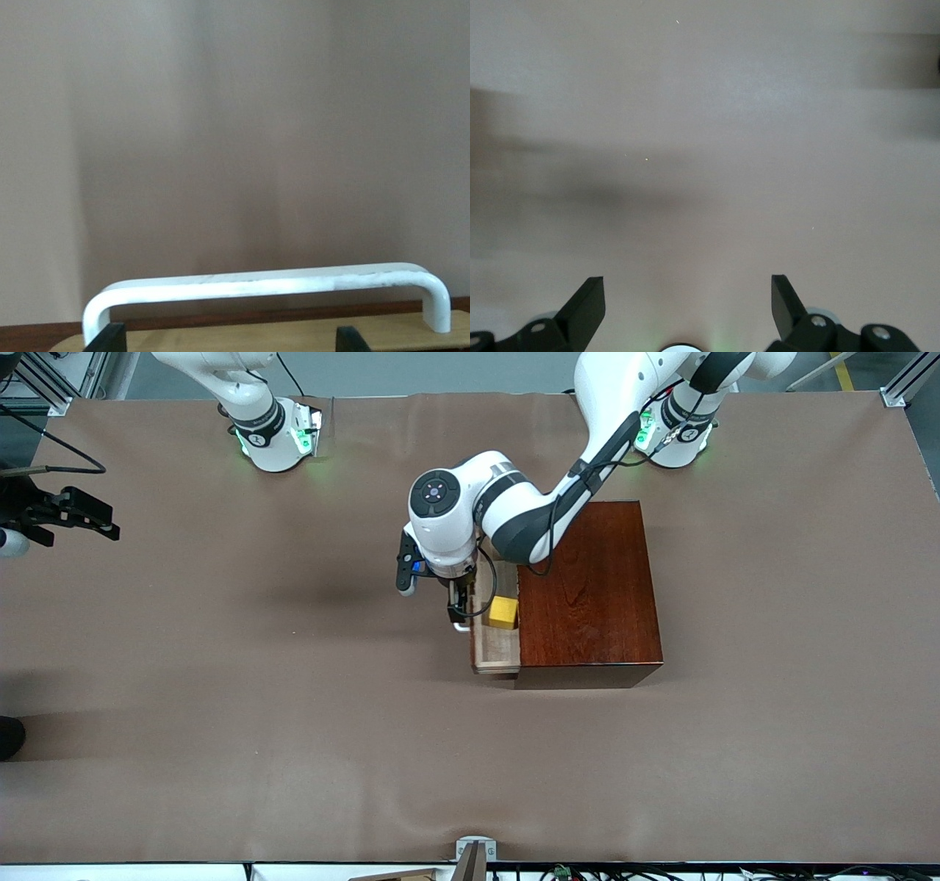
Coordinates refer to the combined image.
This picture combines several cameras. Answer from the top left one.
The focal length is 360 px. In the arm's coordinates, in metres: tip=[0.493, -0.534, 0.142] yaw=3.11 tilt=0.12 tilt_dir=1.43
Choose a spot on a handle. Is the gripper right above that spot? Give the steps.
Handle: at (260, 286)
Going straight down, the gripper lands at: (244, 245)
Error right in the picture ~ 0.013 m
Error up in the picture ~ 0.021 m (measured in the arm's xy plane; from this camera angle, the point appears below the landing spot)
Picture right, in the arm's axes = (cos(yaw), sin(yaw)) = (cos(3.11), sin(3.11)) = (-1.000, 0.032)
Picture up, in the arm's axes = (-sin(yaw), cos(yaw)) = (-0.032, -1.000)
Move = error right * picture right + error up * picture up = 0.013 * (-1.000, 0.032) + 0.021 * (-0.032, -1.000) = (-0.014, -0.021) m
Goal = tip + move = (0.493, -0.534) + (-0.014, -0.021) = (0.479, -0.555) m
Distance to move = sqrt((-0.014)**2 + (-0.021)**2) = 0.025 m
Lined up (within 0.02 m)? 0.025 >= 0.02, so no
